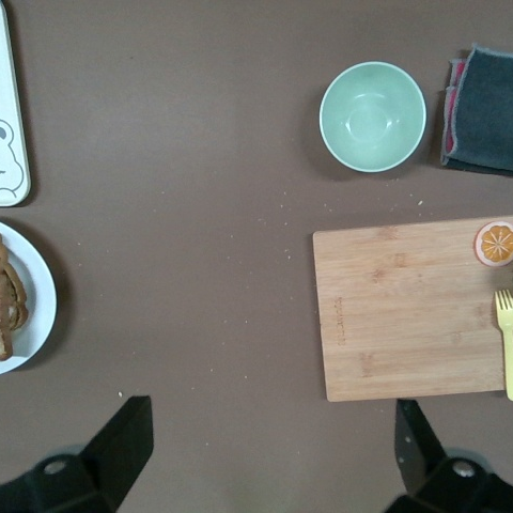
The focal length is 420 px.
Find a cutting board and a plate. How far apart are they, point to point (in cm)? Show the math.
Cutting board: at (407, 320), depth ≈ 54.8 cm
Plate: at (26, 259), depth ≈ 55.0 cm
Gap in the image plane ≈ 51.7 cm
Depth gap = 55.0 − 54.8 = 0.2 cm
Straight-line distance = √(gap in the image plane² + depth gap²) = √(51.7² + 0.2²) = 51.7 cm
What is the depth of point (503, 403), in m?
0.579
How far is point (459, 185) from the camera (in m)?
0.527
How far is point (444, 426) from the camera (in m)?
0.589
